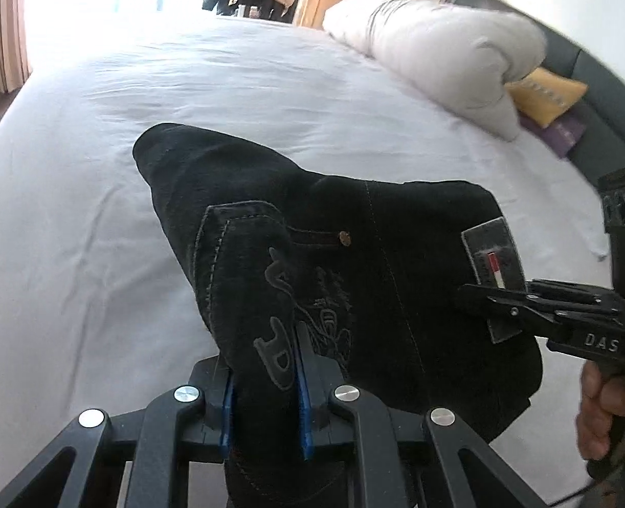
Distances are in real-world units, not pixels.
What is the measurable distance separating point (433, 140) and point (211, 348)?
1.816ft

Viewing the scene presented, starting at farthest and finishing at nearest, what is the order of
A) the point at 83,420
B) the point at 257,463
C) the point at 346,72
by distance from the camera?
the point at 346,72 → the point at 257,463 → the point at 83,420

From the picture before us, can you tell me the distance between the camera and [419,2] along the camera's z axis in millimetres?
795

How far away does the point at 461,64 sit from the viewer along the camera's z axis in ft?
2.261

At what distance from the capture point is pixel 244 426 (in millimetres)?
81

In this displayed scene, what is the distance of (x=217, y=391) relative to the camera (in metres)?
0.078

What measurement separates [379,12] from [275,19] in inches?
38.59

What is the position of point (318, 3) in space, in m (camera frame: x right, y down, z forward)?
(0.121, -1.785, 1.735)

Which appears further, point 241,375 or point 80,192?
point 80,192

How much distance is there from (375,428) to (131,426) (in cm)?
5.8

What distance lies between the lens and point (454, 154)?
0.550 meters

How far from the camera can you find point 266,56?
59.0 centimetres

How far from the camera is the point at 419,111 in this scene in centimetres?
66.0

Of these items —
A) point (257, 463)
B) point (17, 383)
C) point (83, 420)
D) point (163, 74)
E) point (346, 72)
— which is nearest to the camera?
point (83, 420)

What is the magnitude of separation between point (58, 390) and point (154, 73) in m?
0.474

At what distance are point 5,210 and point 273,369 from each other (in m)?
0.269

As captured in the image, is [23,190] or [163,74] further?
[163,74]

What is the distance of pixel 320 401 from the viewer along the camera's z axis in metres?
0.074

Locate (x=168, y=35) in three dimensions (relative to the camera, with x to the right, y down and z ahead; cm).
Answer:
(-32.5, -53.2, 56.4)

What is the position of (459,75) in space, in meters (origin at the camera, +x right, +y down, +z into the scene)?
(0.430, -0.490, 0.713)

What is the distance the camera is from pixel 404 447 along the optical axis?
0.209 feet

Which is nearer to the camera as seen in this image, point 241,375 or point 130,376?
point 241,375

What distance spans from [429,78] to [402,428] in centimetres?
96.5
